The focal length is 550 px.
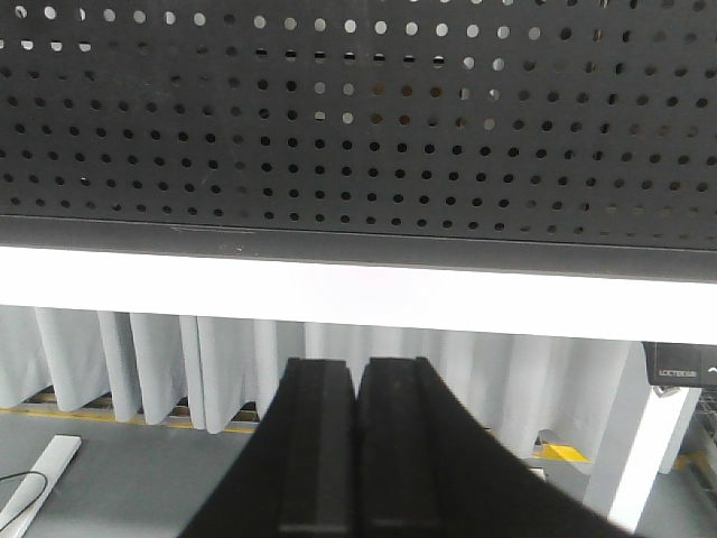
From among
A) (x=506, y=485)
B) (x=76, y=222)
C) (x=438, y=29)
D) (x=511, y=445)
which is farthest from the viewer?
(x=511, y=445)

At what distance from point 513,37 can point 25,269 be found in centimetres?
32.6

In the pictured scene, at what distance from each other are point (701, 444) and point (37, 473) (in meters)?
1.465

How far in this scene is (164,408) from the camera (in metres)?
1.332

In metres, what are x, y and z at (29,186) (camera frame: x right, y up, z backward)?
(-0.204, 0.040, -0.346)

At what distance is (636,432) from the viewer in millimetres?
713

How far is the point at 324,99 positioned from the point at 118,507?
115.9 cm

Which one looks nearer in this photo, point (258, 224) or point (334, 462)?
point (334, 462)

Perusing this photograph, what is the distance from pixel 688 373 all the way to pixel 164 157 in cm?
34.7

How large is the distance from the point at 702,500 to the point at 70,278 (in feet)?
4.597

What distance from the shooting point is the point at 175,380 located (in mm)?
1334

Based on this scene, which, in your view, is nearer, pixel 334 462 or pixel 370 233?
pixel 334 462

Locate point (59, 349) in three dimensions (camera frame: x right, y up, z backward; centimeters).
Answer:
(-68.8, -22.8, -128.6)

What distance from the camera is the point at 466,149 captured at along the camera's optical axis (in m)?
0.321

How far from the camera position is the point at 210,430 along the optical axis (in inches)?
52.06

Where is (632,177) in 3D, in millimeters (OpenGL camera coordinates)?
(160, 43, -324)

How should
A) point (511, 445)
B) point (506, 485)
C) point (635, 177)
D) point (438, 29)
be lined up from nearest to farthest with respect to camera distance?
point (506, 485) → point (438, 29) → point (635, 177) → point (511, 445)

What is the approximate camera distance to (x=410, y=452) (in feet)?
0.268

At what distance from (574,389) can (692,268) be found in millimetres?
1028

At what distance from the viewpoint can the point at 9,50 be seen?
308mm

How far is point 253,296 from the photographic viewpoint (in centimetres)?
35.2

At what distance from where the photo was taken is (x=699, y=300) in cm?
34.3
